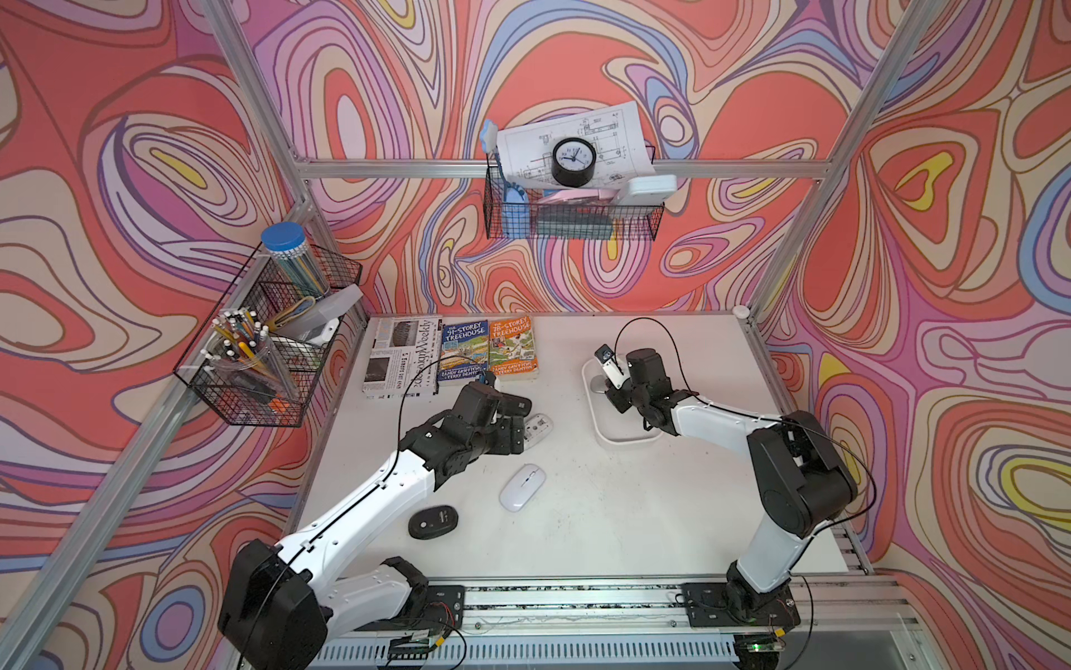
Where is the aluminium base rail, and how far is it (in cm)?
(509, 622), 73.7 cm
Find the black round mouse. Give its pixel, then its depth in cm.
(432, 522), 82.2 cm
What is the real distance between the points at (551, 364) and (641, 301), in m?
0.36
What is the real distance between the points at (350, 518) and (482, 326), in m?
0.74
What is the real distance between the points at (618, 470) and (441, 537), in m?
0.40
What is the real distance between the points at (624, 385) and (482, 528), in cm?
41.6
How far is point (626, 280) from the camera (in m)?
1.19
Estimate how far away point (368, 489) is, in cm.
48.9
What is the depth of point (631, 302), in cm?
124.1
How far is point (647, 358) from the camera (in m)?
0.74
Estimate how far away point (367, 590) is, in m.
0.56
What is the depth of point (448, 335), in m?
1.15
